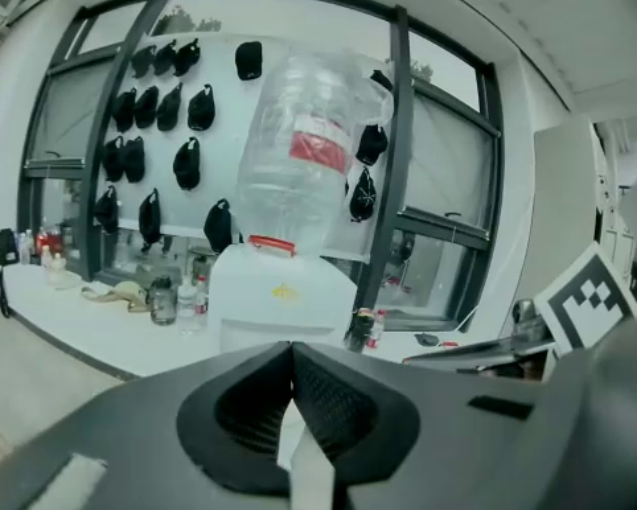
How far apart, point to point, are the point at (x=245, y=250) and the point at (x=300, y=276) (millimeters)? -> 146
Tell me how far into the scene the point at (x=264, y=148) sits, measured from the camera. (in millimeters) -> 359
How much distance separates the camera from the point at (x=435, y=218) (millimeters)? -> 1100
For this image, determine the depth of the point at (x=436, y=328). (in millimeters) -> 1339
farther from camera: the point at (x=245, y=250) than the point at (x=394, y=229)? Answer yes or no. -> no
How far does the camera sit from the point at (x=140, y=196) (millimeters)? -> 797
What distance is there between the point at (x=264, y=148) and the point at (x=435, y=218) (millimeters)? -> 1083
